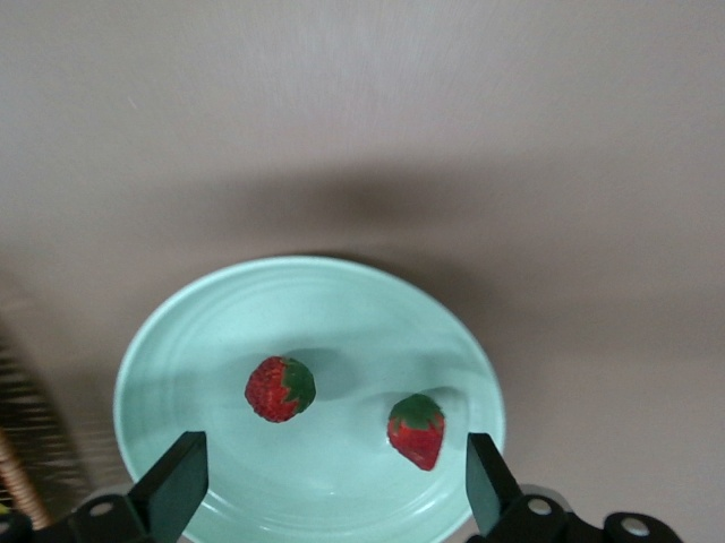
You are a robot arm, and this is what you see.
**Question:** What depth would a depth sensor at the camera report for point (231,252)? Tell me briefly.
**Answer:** About 21.8cm.

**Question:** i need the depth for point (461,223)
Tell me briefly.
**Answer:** Approximately 21.1cm.

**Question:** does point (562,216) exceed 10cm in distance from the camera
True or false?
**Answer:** true

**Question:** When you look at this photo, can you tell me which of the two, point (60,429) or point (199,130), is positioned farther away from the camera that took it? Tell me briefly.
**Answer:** The more distant is point (60,429).

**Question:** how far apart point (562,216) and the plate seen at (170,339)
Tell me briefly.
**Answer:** Somewhere around 20.1cm.

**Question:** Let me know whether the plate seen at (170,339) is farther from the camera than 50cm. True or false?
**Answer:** false

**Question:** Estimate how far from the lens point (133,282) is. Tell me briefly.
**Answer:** 22.4cm.

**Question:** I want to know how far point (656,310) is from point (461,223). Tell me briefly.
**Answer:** approx 11.3cm

